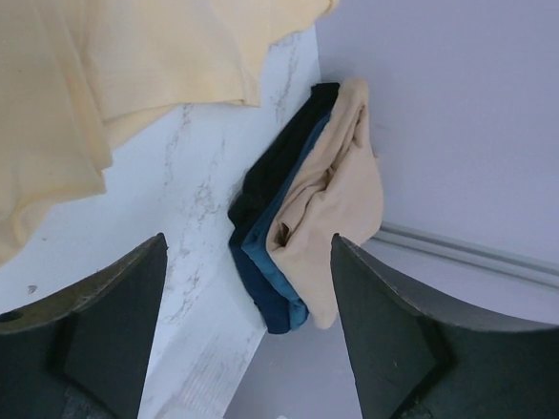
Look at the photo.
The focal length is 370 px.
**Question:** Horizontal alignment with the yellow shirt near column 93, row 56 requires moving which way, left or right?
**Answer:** left

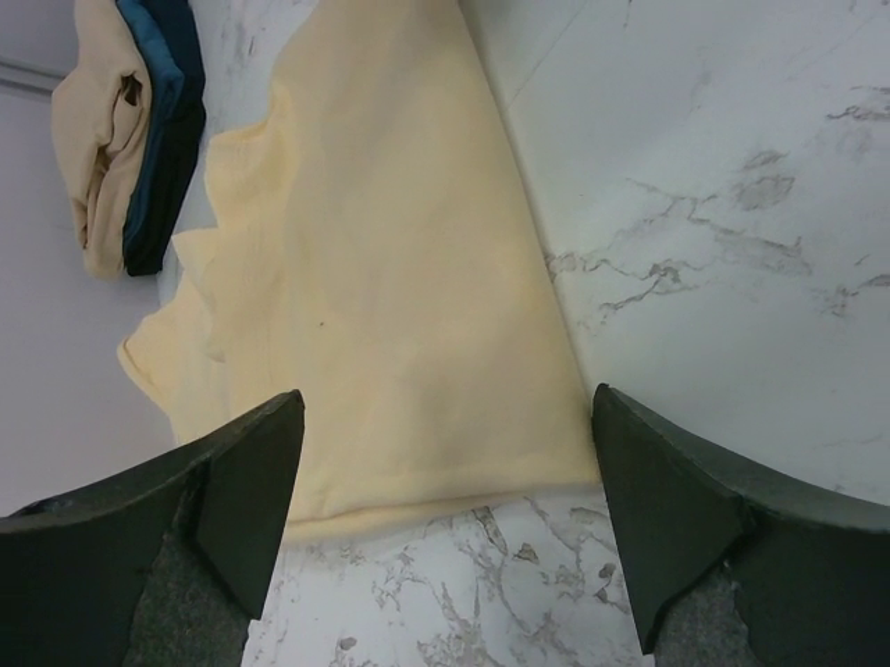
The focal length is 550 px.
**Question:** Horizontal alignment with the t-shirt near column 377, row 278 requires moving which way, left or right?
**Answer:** left

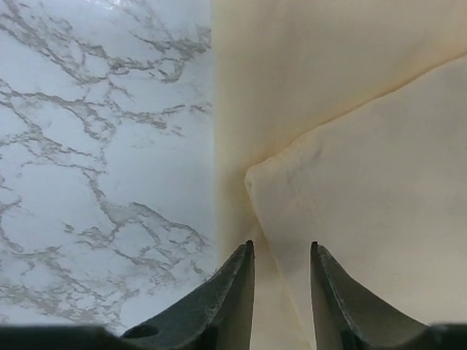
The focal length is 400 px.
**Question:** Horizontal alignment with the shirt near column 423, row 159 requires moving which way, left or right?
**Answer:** right

